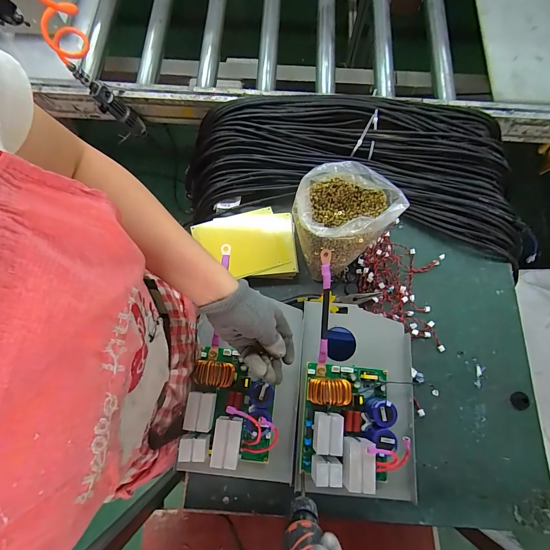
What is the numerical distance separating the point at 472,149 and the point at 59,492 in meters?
0.842

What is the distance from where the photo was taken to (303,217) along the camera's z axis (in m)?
0.526

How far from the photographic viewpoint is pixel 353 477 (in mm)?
393

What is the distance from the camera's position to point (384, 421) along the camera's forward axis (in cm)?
43.2

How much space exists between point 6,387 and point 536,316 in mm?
1407

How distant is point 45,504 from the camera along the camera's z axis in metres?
0.174

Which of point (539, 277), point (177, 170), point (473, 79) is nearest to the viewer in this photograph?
point (473, 79)

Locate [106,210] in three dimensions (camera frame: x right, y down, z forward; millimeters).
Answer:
(-107, -41, 203)

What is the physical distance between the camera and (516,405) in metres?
0.559

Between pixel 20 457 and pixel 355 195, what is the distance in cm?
54.9

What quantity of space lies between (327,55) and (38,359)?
106.2 cm

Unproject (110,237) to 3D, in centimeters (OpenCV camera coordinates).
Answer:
(-10.7, -2.5, 20.7)

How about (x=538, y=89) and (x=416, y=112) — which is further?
(x=538, y=89)

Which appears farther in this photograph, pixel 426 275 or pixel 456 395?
pixel 426 275

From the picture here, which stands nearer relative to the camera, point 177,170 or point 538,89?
point 538,89

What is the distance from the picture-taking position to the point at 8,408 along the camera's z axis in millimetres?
157

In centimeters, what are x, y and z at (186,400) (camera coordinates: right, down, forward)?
(-11.7, 16.5, 41.9)

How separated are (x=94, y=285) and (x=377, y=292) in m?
0.521

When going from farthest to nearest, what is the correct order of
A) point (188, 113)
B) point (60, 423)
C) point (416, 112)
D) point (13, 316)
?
point (188, 113), point (416, 112), point (60, 423), point (13, 316)

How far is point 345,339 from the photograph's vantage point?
59.2 centimetres

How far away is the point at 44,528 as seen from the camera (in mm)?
177

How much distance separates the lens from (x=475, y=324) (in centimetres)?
60.0

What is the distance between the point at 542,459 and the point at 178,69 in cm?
133.1
